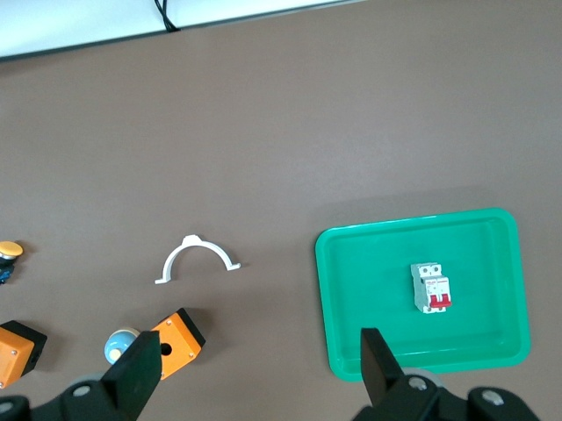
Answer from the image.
**Tell me how far into the scene the breaker at pixel <430, 286> sits, measured from the camera.**
Around 52.4cm.

**How far off is the green tray at pixel <351, 289> from whoever took this picture?**
Around 59.3cm.

**Tell me the distance between the green tray at pixel <351, 289> and the breaker at pixel <430, 286>.**
Around 13.1cm.

**Distance, the spot at pixel <250, 89> to the spot at pixel <197, 84>?**
Around 9.6cm.

**Tell me how far into the scene the spot at pixel <318, 23> sits, measured from the camera.**
Around 58.8cm.

**Let me know the depth of the spot at pixel <250, 89>.**
Around 59.6cm.

**How far does the spot at pixel <47, 252> lie from the point of view of this shot?**
Around 62.0cm.

**Say the depth of the spot at pixel <197, 84>.**
Around 60.0cm.

